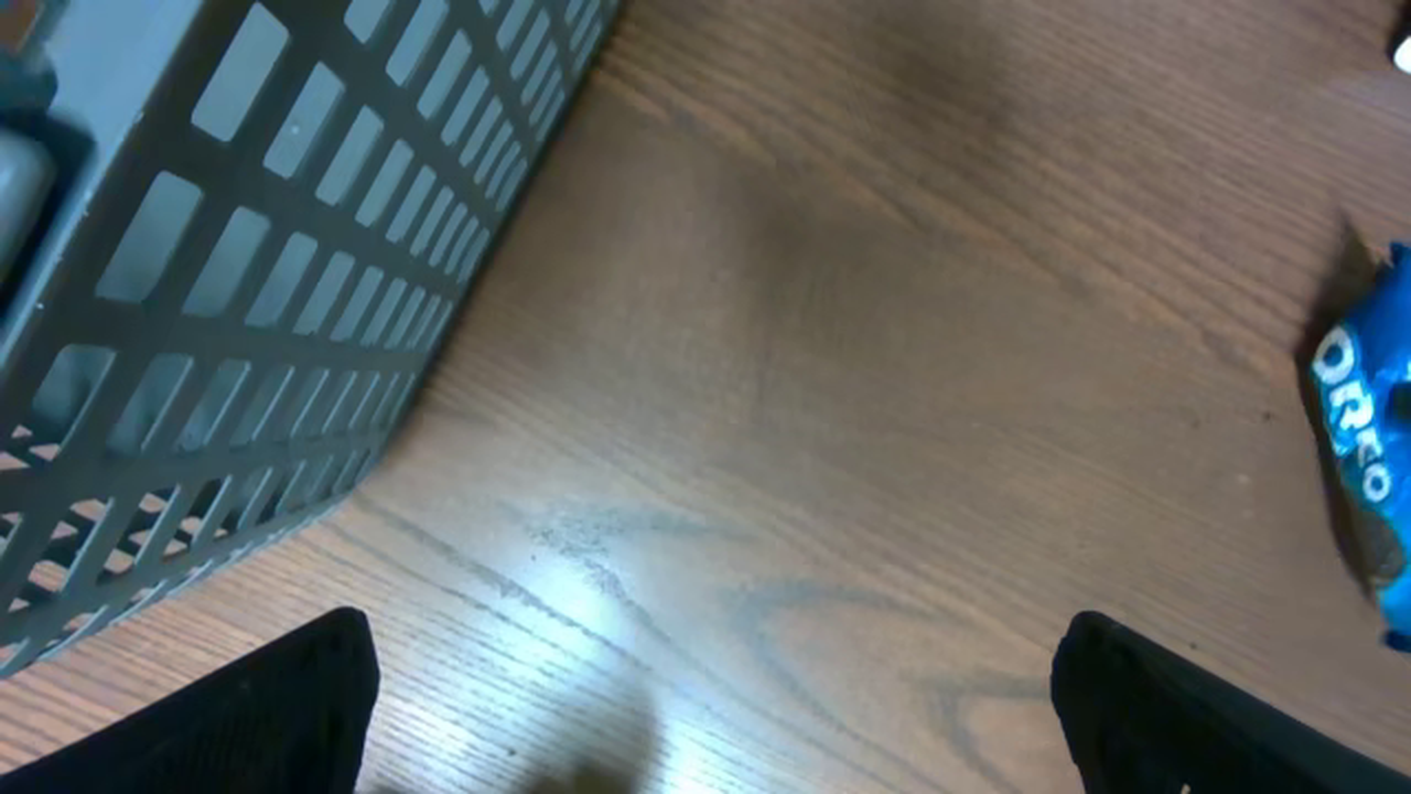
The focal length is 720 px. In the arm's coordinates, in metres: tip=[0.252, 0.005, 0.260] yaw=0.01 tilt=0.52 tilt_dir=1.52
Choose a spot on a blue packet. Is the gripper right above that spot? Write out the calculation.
Blue packet: pixel (1359, 365)
Where the gripper would land: (691, 496)
Error right in the picture ≈ 0.325 m
Error up in the picture ≈ 0.068 m
Picture right, in the arm's axes = (cos(yaw), sin(yaw)) = (cos(0.01), sin(0.01)) = (1.000, 0.010)
Picture up, in the arm's axes = (-sin(yaw), cos(yaw)) = (-0.010, 1.000)
Move = error right × picture right + error up × picture up = 0.325 × (1.000, 0.010) + 0.068 × (-0.010, 1.000) = (0.324, 0.071) m
Target = tip + move = (0.252, 0.005) + (0.324, 0.071) = (0.576, 0.076) m
Length of the move = √(0.324² + 0.071²) = 0.332 m
Lined up (within 0.02 m)? 0.332 ≥ 0.02, so no
